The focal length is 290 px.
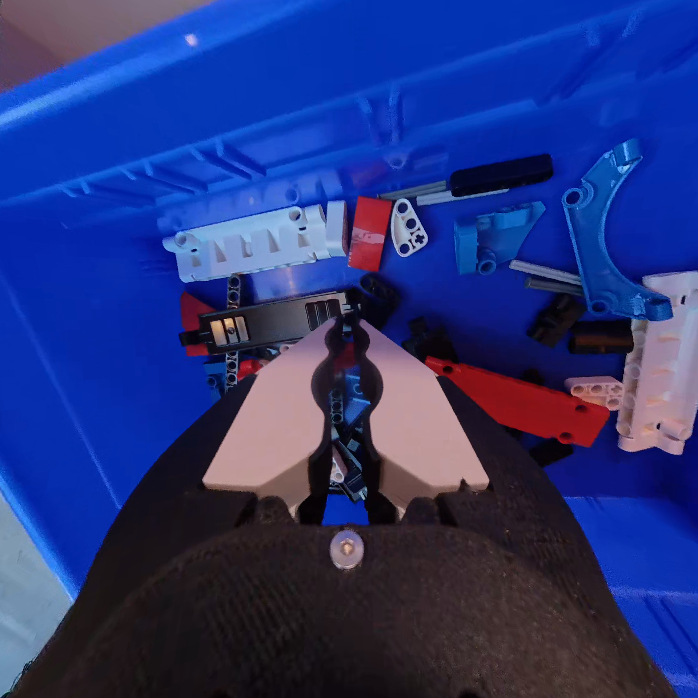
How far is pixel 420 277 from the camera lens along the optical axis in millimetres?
150

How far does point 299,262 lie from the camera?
0.504 feet

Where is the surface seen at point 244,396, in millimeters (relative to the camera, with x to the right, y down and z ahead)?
(-31, 14, 87)

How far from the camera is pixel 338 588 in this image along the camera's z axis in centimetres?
4.5

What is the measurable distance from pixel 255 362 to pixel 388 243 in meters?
0.101

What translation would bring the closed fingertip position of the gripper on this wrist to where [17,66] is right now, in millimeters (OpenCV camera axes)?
(-174, -134, 1)

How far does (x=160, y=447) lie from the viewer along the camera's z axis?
0.511ft

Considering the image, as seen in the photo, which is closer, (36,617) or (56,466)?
(56,466)

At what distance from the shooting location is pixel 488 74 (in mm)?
67

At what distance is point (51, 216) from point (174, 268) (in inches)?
2.38

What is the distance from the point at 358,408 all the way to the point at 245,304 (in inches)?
3.58

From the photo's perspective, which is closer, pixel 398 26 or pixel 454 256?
pixel 398 26

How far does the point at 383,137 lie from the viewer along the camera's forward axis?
3.44 inches

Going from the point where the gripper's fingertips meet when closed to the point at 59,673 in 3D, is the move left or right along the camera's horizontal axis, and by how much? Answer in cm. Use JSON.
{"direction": "left", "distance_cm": 4.0}

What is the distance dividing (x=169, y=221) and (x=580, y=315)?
19.7 cm

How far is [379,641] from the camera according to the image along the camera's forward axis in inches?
1.60

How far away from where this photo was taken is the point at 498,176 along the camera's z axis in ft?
0.397

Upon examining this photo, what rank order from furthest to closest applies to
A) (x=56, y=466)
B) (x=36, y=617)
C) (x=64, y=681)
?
(x=36, y=617), (x=56, y=466), (x=64, y=681)

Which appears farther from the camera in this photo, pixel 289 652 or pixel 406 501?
pixel 406 501

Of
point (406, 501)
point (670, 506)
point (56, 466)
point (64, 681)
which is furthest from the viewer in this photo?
point (670, 506)

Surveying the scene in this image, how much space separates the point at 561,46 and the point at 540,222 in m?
0.083

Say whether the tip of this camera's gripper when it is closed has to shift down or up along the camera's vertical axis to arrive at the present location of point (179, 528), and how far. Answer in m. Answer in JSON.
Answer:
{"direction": "down", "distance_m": 0.049}

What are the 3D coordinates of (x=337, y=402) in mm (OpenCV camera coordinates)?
(-7, 32, 174)

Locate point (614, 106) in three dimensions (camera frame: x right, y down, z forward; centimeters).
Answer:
(8.2, -7.5, 9.0)

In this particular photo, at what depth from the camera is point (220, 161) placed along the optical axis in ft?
0.284

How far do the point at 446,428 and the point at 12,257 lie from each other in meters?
0.161

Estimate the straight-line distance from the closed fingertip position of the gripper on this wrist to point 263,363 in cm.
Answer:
6.1
